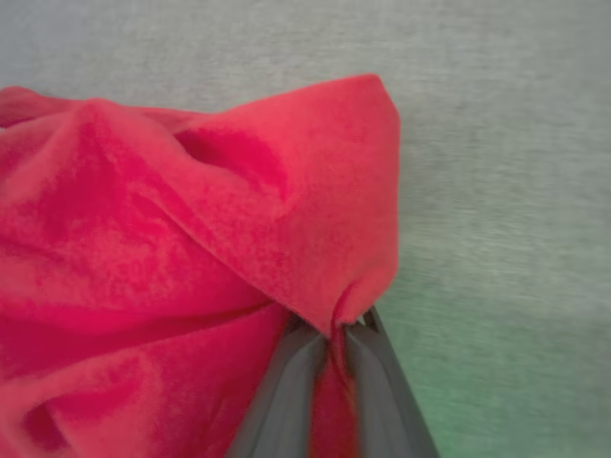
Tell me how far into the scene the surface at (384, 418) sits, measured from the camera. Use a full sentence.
Seen from the camera, the surface at (384, 418) lies at a depth of 5.4 cm.
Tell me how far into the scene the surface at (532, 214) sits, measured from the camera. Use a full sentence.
Seen from the camera, the surface at (532, 214) lies at a depth of 11.6 cm.
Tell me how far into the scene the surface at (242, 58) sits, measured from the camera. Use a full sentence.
Seen from the camera, the surface at (242, 58) lies at a depth of 15.7 cm.
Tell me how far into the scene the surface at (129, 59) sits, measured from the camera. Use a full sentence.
Seen from the camera, the surface at (129, 59) lies at a depth of 17.1 cm.
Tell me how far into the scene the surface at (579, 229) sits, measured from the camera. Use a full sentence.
Seen from the camera, the surface at (579, 229) lies at a depth of 11.1 cm.
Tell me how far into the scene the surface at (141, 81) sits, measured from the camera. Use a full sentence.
Seen from the camera, the surface at (141, 81) lies at a depth of 16.6 cm.
